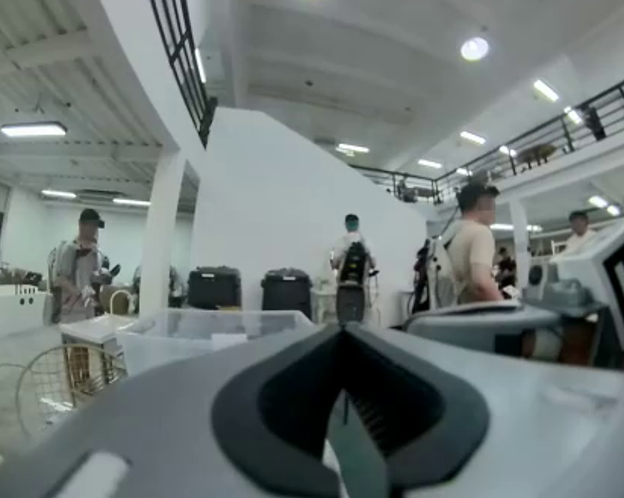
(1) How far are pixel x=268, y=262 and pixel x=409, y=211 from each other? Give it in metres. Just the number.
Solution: 2.7
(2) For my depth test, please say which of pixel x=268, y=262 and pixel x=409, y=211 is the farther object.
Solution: pixel x=409, y=211
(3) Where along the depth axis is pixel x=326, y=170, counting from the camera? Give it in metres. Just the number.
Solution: 3.8
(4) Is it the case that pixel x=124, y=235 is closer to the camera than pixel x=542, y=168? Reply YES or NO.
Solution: NO
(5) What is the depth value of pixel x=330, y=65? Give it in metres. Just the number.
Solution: 4.8
